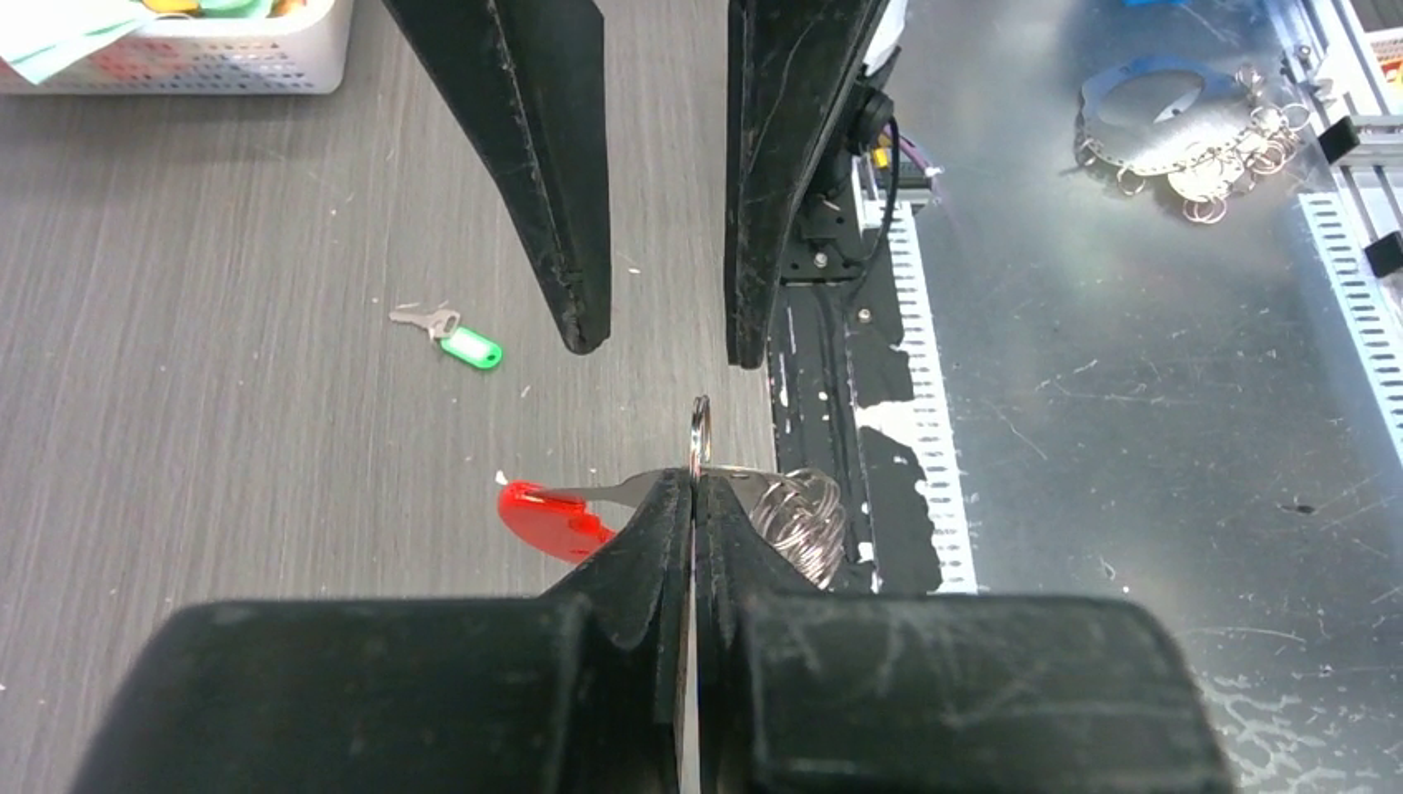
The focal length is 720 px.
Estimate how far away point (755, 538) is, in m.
0.103
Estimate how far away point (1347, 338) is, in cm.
55.5
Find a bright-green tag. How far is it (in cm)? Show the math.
Pixel: (465, 343)
Edge pixels: (448, 336), (498, 361)
Size in pixels = √((498 - 448)² + (361 - 336)²) = 56 px
Actual size ≈ 4.2 cm
Distance = focal length · actual size / size in pixels = 720 · 4.2 / 56 = 54.0 cm
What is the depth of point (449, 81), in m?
0.095
